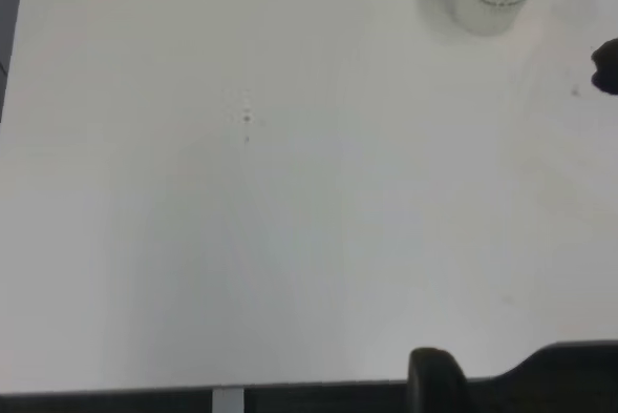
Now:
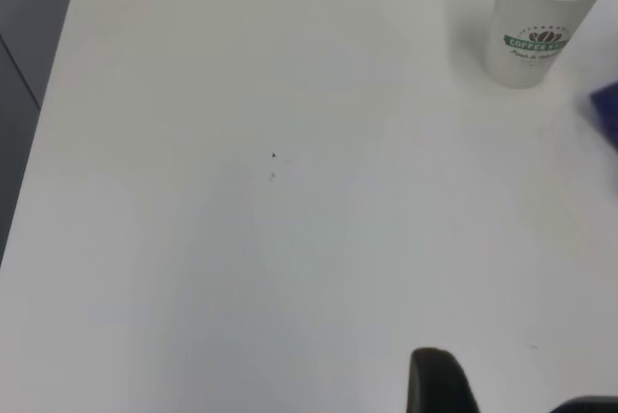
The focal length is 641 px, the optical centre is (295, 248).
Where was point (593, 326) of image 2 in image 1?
[565, 272]
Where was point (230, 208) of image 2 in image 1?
[207, 176]
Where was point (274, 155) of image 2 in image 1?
[249, 116]
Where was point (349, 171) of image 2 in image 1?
[324, 132]
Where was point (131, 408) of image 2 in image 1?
[125, 379]
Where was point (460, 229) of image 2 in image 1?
[434, 184]
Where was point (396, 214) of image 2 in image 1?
[371, 173]
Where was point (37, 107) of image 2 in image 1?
[2, 73]
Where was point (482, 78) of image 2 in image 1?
[451, 27]
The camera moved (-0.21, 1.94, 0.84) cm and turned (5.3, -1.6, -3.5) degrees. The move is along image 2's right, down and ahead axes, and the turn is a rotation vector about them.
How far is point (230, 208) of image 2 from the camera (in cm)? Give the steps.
Match in image 1: (207, 176)
Lens distortion: small
Corrected for the turn = (207, 176) rotated by (-5.3, 1.6, 3.5) degrees = (228, 231)
Shift in y = 231 - 208 = 23 px
Pixels from centre = 231 - 248 = -17 px
Depth = (focal length · move down - pixels from centre · move ahead) / shift = (641 · 1.94 - (-17) · 0.84) / 23 = (1243.54 - (-14.28)) / 23 = 1257.82 / 23 = 54.7 cm
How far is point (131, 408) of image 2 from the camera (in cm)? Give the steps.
Match in image 1: (125, 379)
Lens distortion: small
Corrected for the turn = (125, 379) rotated by (-5.3, 1.6, 3.5) degrees = (131, 431)
Shift in y = 431 - 408 = 23 px
Pixels from centre = 431 - 248 = 183 px
Depth = (focal length · move down - pixels from centre · move ahead) / shift = (641 · 1.94 - 183 · 0.84) / 23 = (1243.54 - 153.72) / 23 = 1089.82 / 23 = 47.4 cm
